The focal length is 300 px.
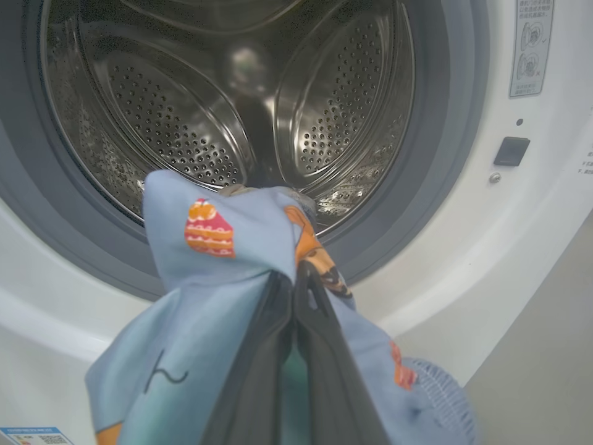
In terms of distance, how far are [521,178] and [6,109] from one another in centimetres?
36.1

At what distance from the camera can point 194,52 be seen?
442mm

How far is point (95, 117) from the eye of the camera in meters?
0.460

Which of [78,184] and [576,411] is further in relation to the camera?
[576,411]

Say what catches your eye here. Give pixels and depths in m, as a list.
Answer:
- washing machine (556,204): 0.237 m
- pinched garment (215,247): 0.091 m
- steel drum (179,117): 0.504 m

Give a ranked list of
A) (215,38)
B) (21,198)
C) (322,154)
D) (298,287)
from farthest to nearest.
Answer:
1. (322,154)
2. (215,38)
3. (21,198)
4. (298,287)

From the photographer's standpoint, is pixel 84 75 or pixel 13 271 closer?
pixel 13 271

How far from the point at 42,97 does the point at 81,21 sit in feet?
0.919

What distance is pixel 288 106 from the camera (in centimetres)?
50.5

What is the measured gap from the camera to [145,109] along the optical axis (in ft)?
1.611

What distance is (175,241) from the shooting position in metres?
0.097

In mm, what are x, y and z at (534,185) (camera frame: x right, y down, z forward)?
(189, -30, 235)

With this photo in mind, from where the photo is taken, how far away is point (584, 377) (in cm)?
56.2

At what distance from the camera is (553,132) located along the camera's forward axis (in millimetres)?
213

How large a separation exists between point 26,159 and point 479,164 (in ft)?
1.039

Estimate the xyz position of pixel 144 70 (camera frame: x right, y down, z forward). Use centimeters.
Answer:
(-23.5, -23.3, 45.5)

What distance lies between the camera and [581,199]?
23.8 cm

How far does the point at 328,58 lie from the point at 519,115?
338 millimetres
